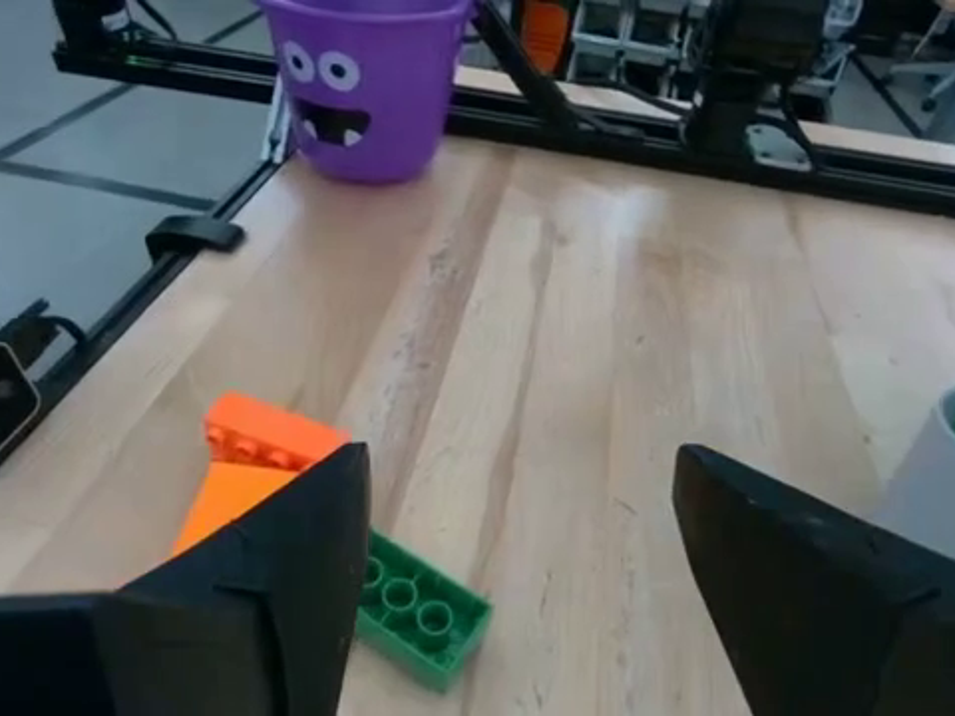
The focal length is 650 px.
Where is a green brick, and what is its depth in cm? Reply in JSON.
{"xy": [420, 615], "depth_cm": 23.3}
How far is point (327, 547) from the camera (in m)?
0.079
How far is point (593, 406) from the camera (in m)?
0.348
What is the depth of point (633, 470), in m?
0.318
